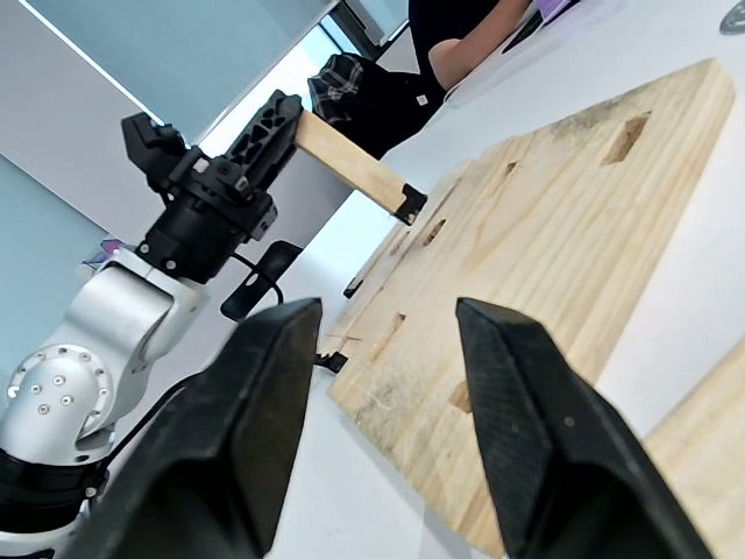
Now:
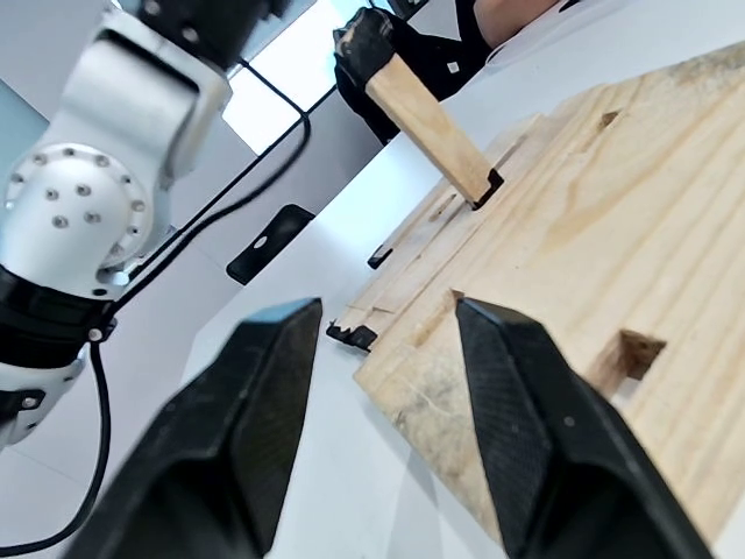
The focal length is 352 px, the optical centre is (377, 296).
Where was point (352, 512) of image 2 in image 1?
[331, 499]
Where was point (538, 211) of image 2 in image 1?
[458, 247]
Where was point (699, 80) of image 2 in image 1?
[566, 138]
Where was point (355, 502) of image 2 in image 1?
[333, 491]
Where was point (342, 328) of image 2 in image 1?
[322, 355]
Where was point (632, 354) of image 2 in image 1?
hidden
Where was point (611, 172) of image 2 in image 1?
[504, 215]
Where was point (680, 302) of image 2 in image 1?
[525, 312]
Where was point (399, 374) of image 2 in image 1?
[359, 384]
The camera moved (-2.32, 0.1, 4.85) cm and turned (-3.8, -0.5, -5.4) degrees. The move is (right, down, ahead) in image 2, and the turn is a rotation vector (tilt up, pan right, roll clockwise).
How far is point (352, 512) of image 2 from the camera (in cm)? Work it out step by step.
In image 1: (331, 499)
Lens distortion: small
Without the rotation = (331, 499) rotated by (3.8, 0.5, 5.4) degrees = (318, 464)
Parallax in y = 464 − 512 = -48 px
Pixels from centre = 464 − 296 = 168 px
Depth = (focal length × move down − pixels from centre × move ahead) ÷ parallax = (352 × 0.1 − 168 × 4.85) ÷ (-48) = (35.2 − 814.8) ÷ (-48) = -779.6 ÷ (-48) = 16.2 cm
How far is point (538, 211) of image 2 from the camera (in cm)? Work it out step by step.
In image 1: (458, 247)
Lens distortion: small
Without the rotation = (458, 247) rotated by (3.8, 0.5, 5.4) degrees = (468, 231)
Parallax in x = 468 − 538 = -70 px
Pixels from centre = 468 − 377 = 91 px
Depth = (focal length × move right − pixels from centre × move ahead) ÷ parallax = (352 × (-2.32) − 91 × 4.85) ÷ (-70) = (-816.64 − 441.35) ÷ (-70) = -1257.99 ÷ (-70) = 18.0 cm
